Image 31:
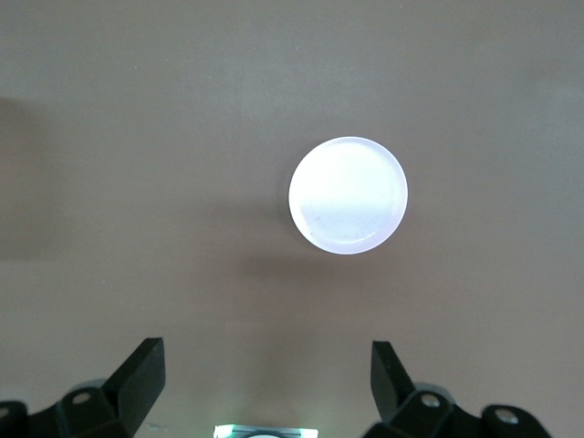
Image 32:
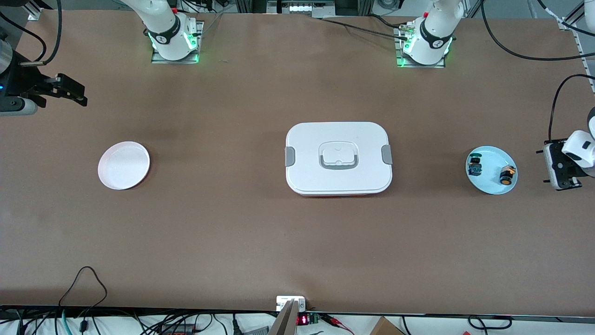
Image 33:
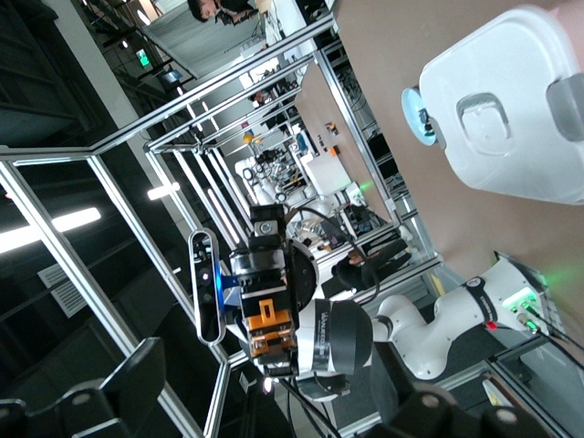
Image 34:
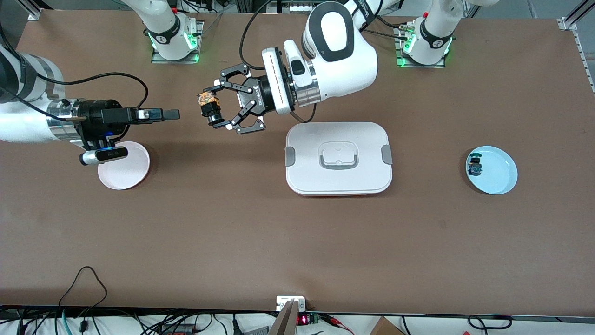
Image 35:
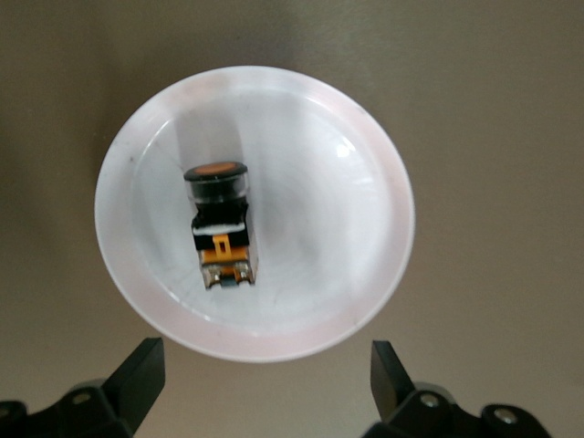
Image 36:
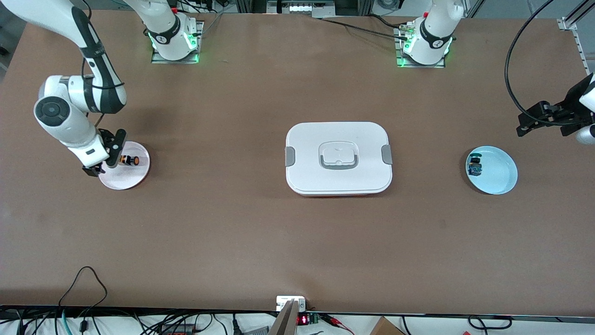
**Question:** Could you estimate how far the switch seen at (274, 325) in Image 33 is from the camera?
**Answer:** 21.7 centimetres, roughly.

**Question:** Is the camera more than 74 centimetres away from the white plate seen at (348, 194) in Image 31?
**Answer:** No.

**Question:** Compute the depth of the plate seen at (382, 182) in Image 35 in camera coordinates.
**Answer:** 20.8 centimetres from the camera.

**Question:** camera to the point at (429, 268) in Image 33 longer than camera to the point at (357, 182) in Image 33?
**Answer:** No.

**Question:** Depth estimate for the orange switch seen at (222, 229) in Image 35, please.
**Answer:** Maybe 18.7 centimetres.

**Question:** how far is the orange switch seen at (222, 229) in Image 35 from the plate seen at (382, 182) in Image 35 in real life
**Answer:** My estimate is 9.6 centimetres.

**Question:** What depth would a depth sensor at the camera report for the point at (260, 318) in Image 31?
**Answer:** I'd estimate 61.3 centimetres.

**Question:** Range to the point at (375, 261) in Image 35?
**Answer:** Somewhere near 22.6 centimetres.

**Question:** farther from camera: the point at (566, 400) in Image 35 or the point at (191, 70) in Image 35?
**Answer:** The point at (566, 400) in Image 35 is deeper.

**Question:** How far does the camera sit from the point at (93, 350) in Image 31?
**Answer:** Its depth is about 62.3 centimetres.

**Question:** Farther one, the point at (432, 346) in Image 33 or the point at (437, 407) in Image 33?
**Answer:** The point at (432, 346) in Image 33, by depth.

